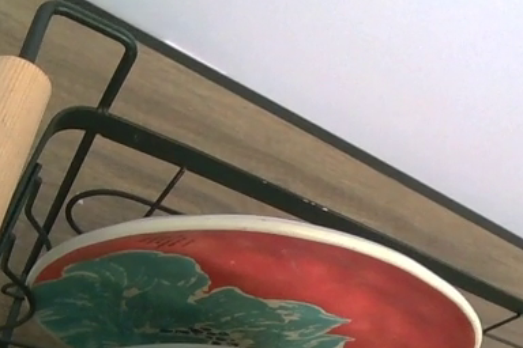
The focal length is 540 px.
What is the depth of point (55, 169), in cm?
36.2
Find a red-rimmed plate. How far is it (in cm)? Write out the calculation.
Position in the image: (270, 284)
Opposite edges: (34, 268), (479, 324)
Span in the image = sqrt((479 - 34)**2 + (324 - 268)**2) = 449 px
True span ~ 18.5 cm
Depth = focal length * true span / span in the image = 540 * 18.5 / 449 = 22.2 cm
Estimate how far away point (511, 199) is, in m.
0.66
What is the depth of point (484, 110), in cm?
53.3
